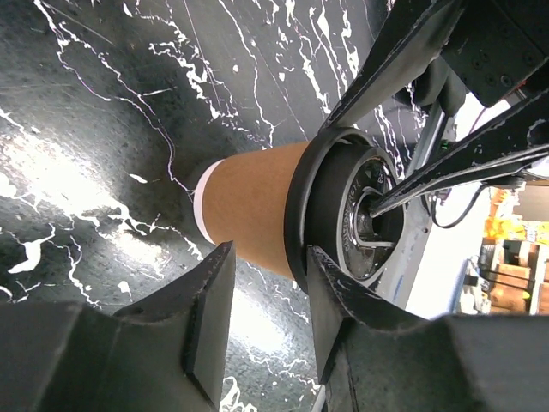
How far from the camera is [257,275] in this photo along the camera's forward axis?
0.864ft

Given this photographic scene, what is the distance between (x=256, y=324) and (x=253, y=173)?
0.145 metres

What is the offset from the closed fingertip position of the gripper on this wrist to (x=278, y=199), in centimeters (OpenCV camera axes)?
(0.3, -2.4, 0.3)

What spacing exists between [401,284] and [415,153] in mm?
200

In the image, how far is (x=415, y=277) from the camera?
54.5cm

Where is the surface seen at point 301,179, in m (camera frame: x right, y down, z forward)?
(0.011, -0.012, 0.142)

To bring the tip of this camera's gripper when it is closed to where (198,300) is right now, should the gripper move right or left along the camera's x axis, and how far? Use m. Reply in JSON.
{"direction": "left", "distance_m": 0.017}

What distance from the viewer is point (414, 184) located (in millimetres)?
148

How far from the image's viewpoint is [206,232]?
0.208 m

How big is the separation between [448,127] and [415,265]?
25.4 centimetres

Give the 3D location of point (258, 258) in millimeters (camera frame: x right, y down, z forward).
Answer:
(-9, 26, 176)

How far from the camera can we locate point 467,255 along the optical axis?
846 millimetres

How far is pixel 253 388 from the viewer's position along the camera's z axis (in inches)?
10.67

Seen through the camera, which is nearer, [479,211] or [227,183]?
[227,183]

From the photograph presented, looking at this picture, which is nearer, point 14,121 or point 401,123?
point 14,121

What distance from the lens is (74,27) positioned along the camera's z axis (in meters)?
0.152

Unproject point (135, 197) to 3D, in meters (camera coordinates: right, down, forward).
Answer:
(-0.077, -0.006, 0.182)

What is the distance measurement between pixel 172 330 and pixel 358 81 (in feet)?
0.441

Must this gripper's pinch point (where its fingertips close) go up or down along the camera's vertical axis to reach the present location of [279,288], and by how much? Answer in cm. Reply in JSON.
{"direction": "down", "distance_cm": 4.8}

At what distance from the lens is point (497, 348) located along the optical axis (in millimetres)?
32

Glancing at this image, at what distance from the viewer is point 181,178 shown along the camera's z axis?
0.203 meters

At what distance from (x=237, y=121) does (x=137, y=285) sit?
124 millimetres

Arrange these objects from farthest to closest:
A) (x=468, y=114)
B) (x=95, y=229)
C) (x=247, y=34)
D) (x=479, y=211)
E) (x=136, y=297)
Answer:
(x=479, y=211), (x=468, y=114), (x=247, y=34), (x=136, y=297), (x=95, y=229)

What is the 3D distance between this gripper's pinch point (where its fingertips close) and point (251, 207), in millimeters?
28

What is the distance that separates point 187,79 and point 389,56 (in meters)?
0.118

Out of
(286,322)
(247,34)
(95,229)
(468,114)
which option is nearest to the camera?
(95,229)

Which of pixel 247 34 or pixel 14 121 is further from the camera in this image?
pixel 247 34
